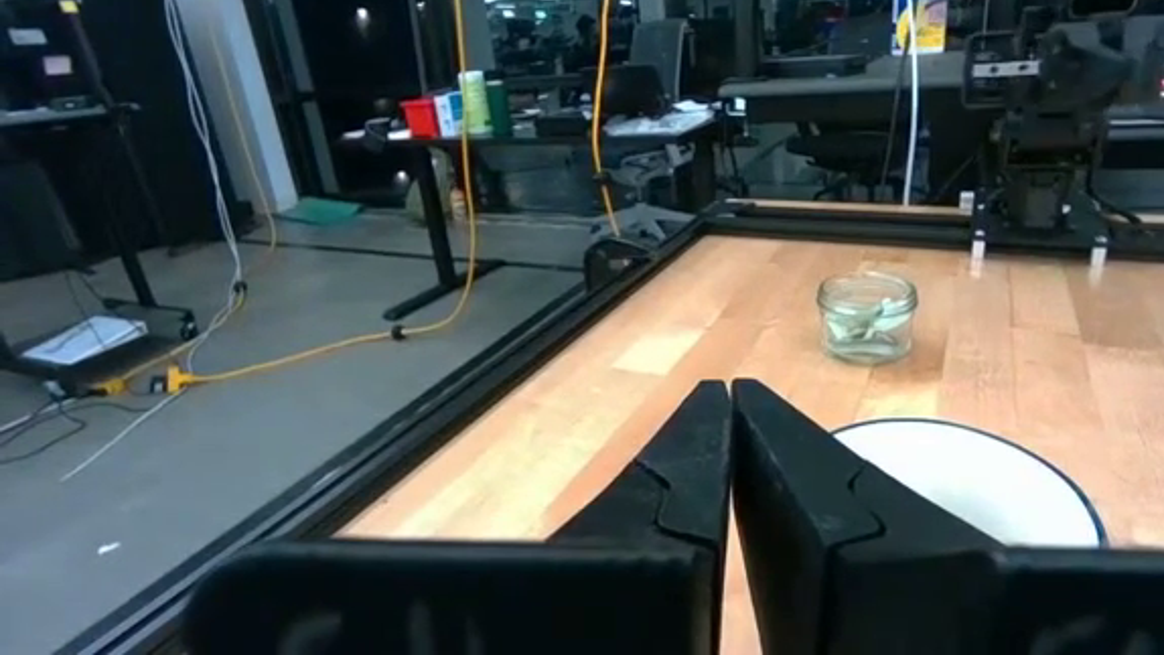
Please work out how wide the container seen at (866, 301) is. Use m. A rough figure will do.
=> About 0.06 meters
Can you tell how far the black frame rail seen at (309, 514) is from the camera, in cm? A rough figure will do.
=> About 35 centimeters
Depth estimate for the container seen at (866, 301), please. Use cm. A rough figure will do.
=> About 48 centimeters
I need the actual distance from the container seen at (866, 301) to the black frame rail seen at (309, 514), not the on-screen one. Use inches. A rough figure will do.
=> About 15 inches
